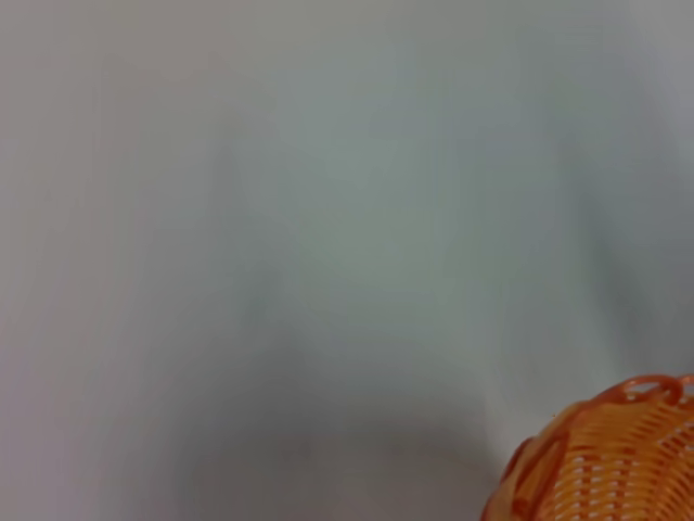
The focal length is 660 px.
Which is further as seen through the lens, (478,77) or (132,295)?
(478,77)

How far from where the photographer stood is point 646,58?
381 mm

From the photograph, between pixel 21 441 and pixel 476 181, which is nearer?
pixel 21 441

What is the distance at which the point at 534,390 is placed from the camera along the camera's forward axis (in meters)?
0.33

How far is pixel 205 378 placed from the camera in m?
0.31

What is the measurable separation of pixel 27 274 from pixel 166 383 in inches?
3.15

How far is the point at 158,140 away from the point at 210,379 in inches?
4.66

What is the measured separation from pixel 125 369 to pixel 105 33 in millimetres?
166

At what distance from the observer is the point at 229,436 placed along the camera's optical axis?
304 millimetres

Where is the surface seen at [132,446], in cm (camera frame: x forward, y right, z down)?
(29.7, -9.5, 7.9)

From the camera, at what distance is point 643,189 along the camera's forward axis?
1.194 feet

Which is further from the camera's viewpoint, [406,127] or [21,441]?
[406,127]

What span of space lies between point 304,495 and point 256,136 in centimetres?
17.5

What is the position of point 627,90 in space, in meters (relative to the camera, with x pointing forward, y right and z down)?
(0.375, 0.157, -0.099)

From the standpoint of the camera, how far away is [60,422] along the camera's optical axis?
0.29 meters

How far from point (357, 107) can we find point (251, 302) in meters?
0.12

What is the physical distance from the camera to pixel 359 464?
0.31 metres

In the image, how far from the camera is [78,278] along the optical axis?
0.31 metres

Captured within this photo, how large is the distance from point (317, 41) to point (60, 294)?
0.18 meters

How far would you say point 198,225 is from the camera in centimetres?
32.0

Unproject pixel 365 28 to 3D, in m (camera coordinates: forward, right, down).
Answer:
(0.357, 0.010, -0.128)
